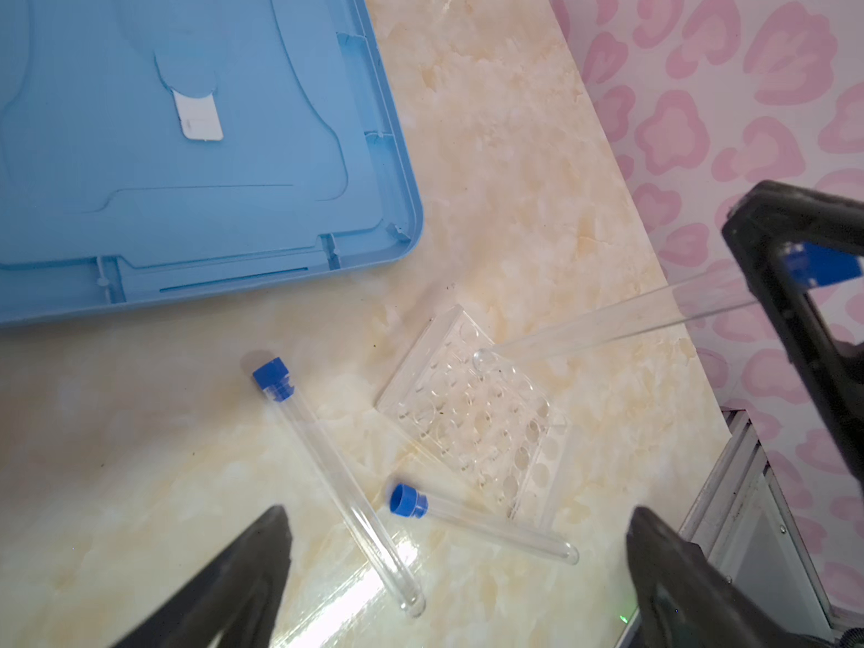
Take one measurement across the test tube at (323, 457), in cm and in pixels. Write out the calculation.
Physical size ≈ 16.5 cm
Opposite edges: (266, 364), (420, 614)
Apparent size = √((420 - 266)² + (614 - 364)²) = 294 px
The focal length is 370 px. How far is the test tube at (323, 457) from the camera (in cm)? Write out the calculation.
Distance = focal length × physical size / apparent size = 370 × 16.5 / 294 = 20.8 cm
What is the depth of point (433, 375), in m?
0.259
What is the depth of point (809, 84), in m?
0.362
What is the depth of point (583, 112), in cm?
44.0
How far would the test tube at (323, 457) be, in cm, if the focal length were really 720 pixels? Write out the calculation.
Distance = focal length × physical size / apparent size = 720 × 16.5 / 294 = 40.4 cm
